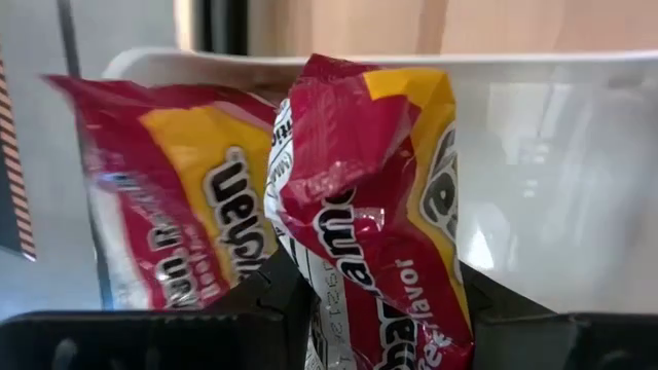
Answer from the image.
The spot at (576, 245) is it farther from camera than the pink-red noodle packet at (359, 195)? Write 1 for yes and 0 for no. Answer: 1
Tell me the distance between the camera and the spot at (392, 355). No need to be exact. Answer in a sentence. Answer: Measured from the camera, the spot at (392, 355) is 7 centimetres away.
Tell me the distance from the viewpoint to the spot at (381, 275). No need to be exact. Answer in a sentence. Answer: Relative to the camera, the spot at (381, 275) sits at a depth of 6 centimetres.
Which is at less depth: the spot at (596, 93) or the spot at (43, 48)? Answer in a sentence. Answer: Of the spot at (596, 93) and the spot at (43, 48), the one in front from the camera's view is the spot at (596, 93).
